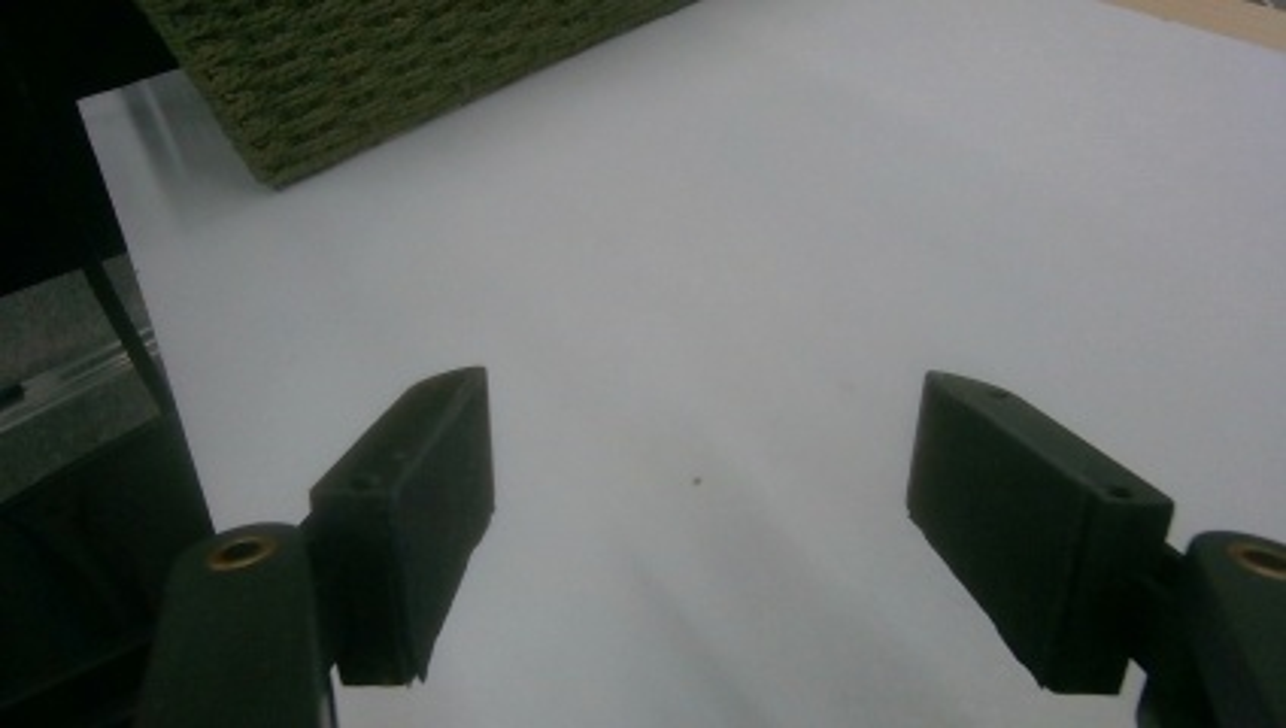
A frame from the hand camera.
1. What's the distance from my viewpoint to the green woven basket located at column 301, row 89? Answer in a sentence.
The estimated depth of the green woven basket located at column 301, row 89 from the camera is 0.308 m.
